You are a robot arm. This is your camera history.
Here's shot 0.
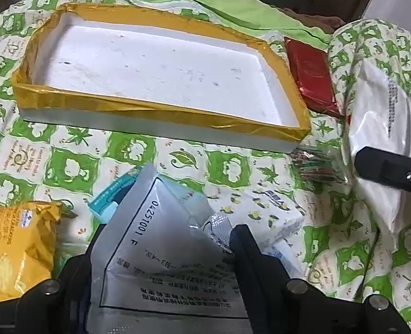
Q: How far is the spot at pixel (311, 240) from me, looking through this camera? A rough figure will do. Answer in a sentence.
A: The scene depth at the spot at pixel (311, 240) is 10 inches.
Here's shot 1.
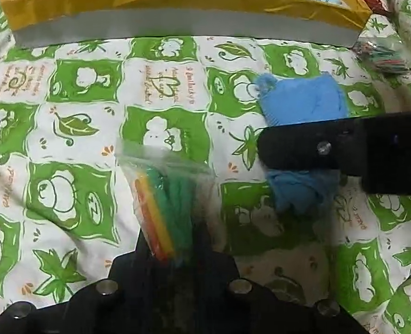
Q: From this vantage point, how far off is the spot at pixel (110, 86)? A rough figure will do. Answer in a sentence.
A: The spot at pixel (110, 86) appears at a camera distance of 6 inches.
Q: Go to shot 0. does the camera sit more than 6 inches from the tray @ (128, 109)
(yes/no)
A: yes
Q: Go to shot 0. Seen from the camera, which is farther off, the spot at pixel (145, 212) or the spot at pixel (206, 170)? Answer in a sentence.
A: Of the spot at pixel (145, 212) and the spot at pixel (206, 170), the camera is farther from the spot at pixel (206, 170).
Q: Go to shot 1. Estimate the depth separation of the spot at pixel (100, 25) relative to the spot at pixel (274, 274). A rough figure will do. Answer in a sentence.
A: Compared with the spot at pixel (274, 274), the spot at pixel (100, 25) is farther from the lens by 2 inches.
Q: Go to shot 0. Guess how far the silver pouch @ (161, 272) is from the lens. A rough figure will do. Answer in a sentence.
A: The distance between the lens and the silver pouch @ (161, 272) is 4 inches.
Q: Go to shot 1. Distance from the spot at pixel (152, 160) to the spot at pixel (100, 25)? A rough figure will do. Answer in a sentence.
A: The real-world distance between the spot at pixel (100, 25) and the spot at pixel (152, 160) is approximately 4 inches.
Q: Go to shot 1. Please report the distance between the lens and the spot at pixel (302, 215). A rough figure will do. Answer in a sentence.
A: Looking through the camera, the spot at pixel (302, 215) is about 5 inches away.
